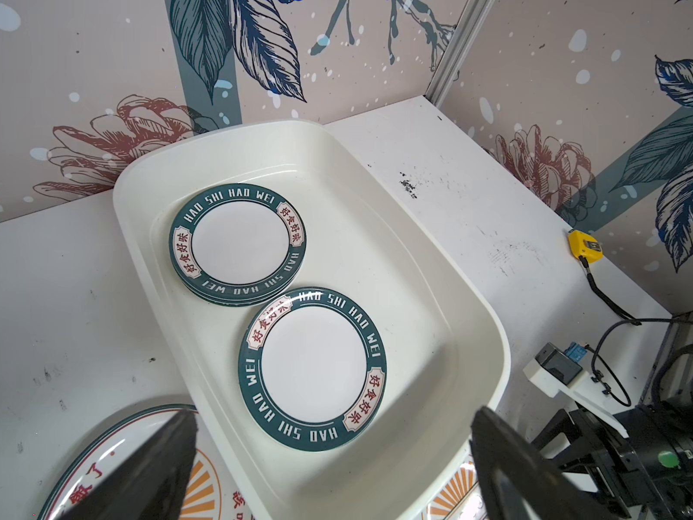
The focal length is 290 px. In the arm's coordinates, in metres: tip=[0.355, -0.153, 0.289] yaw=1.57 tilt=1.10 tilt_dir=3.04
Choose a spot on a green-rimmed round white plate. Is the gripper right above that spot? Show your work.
Green-rimmed round white plate: pixel (215, 501)
Where the gripper would land: (281, 460)
Offset right in the image ~ -0.061 m
Offset up in the image ~ -0.031 m
Image right, in the arm's axes = (cos(yaw), sin(yaw)) = (cos(1.57), sin(1.57)) = (0.001, 1.000)
Image up, in the arm's axes = (-sin(yaw), cos(yaw)) = (-1.000, 0.001)
Move = offset right * image right + offset up * image up = -0.061 * (0.001, 1.000) + (-0.031) * (-1.000, 0.001) = (0.031, -0.061) m
Goal = tip + move = (0.355, -0.153) + (0.031, -0.061) = (0.386, -0.214) m
Length of the move = sqrt(0.031**2 + (-0.061)**2) = 0.068 m
Lined up (within 0.02 m)? 0.068 >= 0.02, so no
